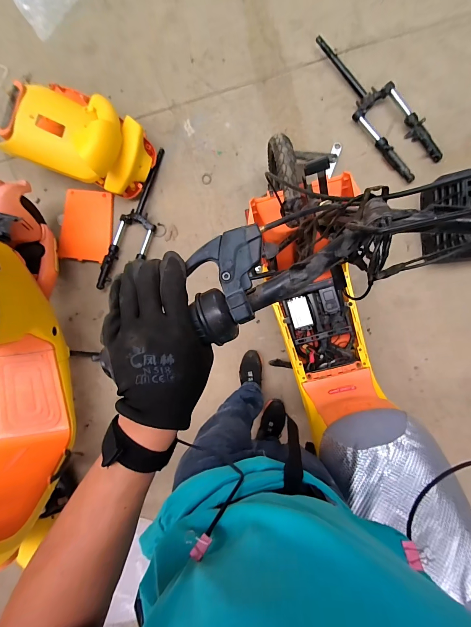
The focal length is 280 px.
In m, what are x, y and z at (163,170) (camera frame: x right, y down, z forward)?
(-0.327, -0.654, 1.294)

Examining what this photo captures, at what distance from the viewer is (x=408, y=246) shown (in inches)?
45.88

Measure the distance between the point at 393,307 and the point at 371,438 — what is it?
30.81 inches

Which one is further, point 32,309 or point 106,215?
point 106,215

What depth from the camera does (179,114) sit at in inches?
50.66

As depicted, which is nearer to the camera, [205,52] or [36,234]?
[36,234]

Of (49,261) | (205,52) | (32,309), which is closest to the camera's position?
(32,309)

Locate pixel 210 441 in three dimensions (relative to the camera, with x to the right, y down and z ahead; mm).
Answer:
(-53, 265, 586)

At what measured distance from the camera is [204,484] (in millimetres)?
451

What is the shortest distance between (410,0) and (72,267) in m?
1.834

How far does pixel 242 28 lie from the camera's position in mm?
1265

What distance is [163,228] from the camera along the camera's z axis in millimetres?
1307

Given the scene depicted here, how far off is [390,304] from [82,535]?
1.251 meters

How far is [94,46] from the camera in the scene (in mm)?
1360

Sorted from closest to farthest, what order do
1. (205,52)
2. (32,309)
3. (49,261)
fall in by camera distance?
(32,309), (49,261), (205,52)

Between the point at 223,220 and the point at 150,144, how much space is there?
1.547 ft

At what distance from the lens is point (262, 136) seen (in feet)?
4.105

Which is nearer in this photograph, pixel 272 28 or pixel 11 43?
pixel 272 28

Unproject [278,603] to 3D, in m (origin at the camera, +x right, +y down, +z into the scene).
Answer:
(0.028, 0.190, 0.186)

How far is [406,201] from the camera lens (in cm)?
120.5

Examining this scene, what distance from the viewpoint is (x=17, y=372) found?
1109mm

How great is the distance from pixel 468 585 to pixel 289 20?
6.250 ft

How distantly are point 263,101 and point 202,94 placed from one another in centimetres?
28.2
